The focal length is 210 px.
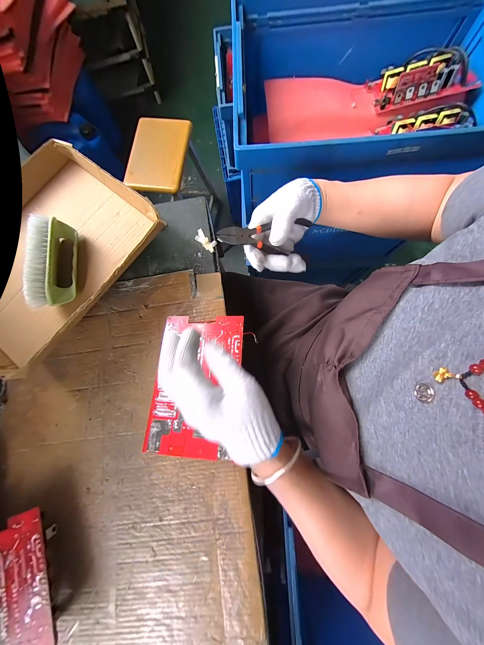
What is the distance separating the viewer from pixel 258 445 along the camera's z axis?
0.196 meters

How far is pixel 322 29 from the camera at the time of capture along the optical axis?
1.534 feet

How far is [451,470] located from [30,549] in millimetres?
492

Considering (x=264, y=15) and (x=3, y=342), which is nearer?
(x=3, y=342)

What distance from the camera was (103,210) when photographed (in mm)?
348

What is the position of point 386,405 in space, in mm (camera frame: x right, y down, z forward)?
(120, 69, 178)

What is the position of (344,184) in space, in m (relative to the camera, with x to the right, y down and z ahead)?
(0.148, -0.199, 0.309)

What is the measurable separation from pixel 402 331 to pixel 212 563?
408 mm

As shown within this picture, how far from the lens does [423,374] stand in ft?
0.541

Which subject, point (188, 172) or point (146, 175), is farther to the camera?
point (188, 172)

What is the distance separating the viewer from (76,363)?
373 mm

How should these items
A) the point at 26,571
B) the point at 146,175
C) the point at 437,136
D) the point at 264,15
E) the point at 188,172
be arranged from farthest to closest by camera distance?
1. the point at 188,172
2. the point at 146,175
3. the point at 264,15
4. the point at 437,136
5. the point at 26,571

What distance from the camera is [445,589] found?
13.1 centimetres

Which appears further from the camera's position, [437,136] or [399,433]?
[437,136]

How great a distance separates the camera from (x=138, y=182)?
79.0 centimetres

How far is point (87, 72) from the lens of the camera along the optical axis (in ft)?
3.680

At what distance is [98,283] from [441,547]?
440mm

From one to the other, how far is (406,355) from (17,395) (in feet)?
1.856

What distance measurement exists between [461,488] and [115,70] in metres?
1.997

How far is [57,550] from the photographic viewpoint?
0.304 meters

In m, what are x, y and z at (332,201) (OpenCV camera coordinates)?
(0.132, -0.176, 0.312)

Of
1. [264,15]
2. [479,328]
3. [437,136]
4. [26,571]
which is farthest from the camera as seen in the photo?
[264,15]

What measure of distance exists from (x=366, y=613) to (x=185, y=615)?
9.91 inches
